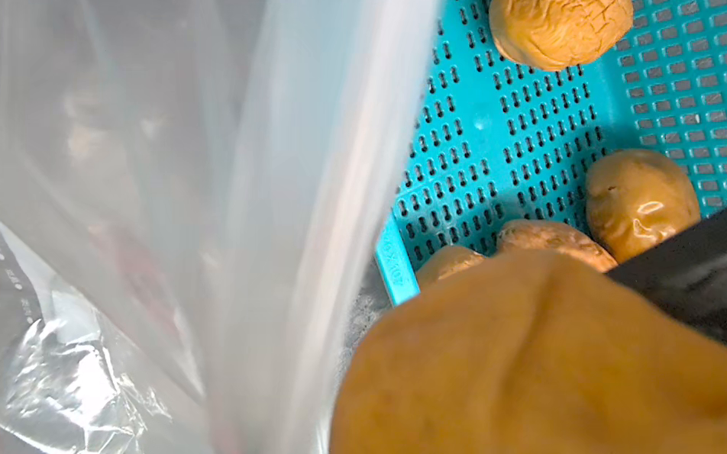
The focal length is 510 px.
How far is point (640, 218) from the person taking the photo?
34.1 centimetres

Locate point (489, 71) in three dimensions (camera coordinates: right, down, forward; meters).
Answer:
(0.079, -0.096, 0.346)

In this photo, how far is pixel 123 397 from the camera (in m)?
0.289

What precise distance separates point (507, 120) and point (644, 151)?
82 millimetres

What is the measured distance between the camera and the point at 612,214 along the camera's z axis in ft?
1.144

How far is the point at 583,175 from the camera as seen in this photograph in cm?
38.4

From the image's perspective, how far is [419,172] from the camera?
338mm

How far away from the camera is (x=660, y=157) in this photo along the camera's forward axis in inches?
13.88

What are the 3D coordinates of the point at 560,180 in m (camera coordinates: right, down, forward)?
(0.129, -0.032, 0.376)

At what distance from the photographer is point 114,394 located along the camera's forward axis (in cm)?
28.6

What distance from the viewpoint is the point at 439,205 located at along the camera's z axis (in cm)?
34.4

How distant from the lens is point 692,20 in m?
0.329

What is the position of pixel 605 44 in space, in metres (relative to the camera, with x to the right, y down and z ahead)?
(0.135, -0.100, 0.316)
